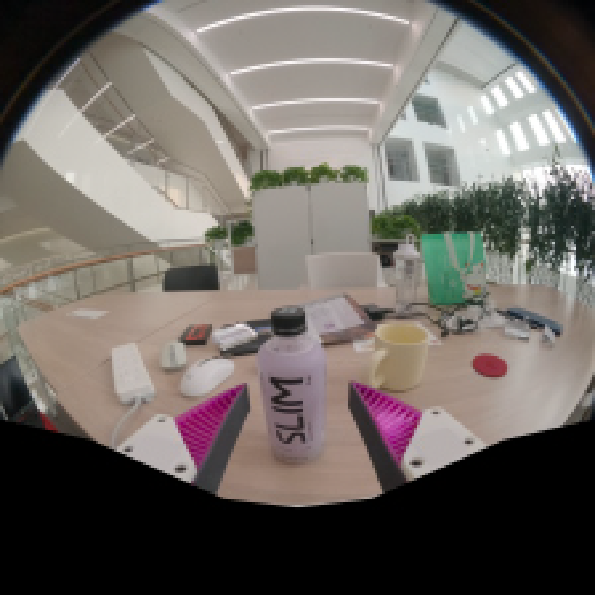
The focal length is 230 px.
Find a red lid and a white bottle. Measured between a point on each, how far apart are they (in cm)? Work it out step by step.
Red lid: pixel (490, 365), depth ~ 31.9 cm
White bottle: pixel (293, 367), depth ~ 16.5 cm
Difference across the image ~ 39.0 cm
Depth difference = 31.9 - 16.5 = 15.4 cm
Distance = sqrt(difference across the image**2 + depth difference**2) = sqrt(39.0**2 + 15.4**2) = 41.9 cm
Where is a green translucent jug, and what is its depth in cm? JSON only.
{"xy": [452, 266], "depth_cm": 66.9}
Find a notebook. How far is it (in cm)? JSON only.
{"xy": [338, 320], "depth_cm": 59.4}
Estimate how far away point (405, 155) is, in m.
5.472
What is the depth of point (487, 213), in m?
2.221
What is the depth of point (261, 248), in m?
3.077
